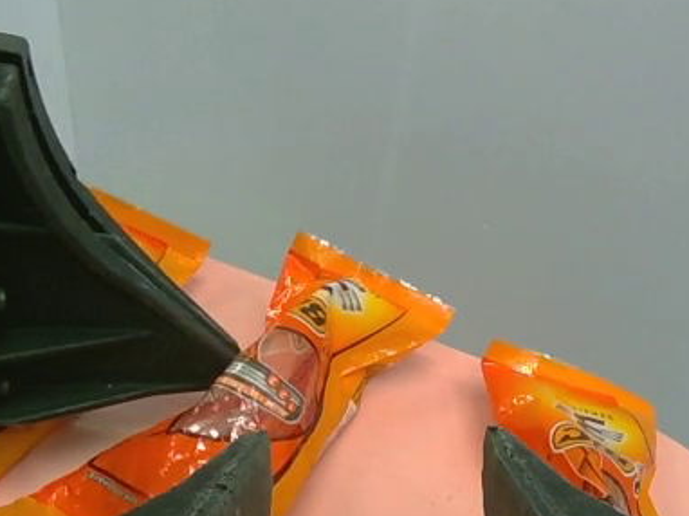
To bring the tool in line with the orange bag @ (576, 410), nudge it right.
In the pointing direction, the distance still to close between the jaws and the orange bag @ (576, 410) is 7cm.
